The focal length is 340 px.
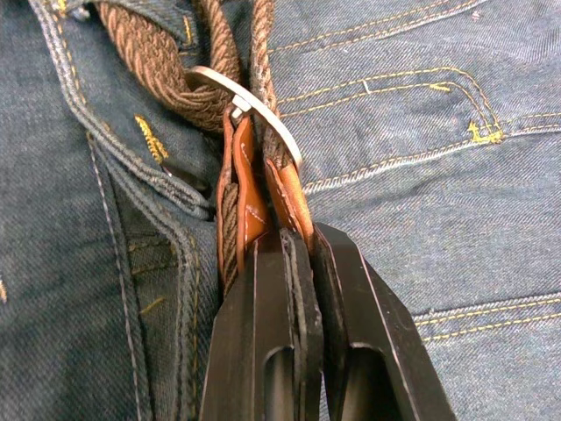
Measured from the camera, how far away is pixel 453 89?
0.160 metres

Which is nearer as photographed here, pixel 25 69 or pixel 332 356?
pixel 332 356

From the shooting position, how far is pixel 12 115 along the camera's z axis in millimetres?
105

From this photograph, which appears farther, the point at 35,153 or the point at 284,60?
the point at 284,60

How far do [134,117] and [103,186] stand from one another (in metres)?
0.023

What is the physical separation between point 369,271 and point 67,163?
0.094 meters

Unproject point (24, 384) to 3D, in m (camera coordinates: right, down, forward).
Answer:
(-0.065, 0.045, 0.086)

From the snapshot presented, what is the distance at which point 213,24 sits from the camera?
0.113 m

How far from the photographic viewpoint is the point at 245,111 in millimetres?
95

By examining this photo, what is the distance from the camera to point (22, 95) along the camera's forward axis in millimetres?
108

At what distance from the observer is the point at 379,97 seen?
146 mm

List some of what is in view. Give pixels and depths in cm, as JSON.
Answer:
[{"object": "buckle", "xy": [250, 110], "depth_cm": 9.5}]

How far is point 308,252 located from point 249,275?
0.019m

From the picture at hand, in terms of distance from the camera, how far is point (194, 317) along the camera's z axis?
0.079 metres

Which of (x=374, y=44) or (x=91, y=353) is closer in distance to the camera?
(x=91, y=353)

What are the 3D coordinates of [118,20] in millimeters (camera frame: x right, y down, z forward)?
(-48, -55, 101)

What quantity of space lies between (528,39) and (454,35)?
0.048 m

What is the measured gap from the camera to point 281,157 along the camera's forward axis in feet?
0.305
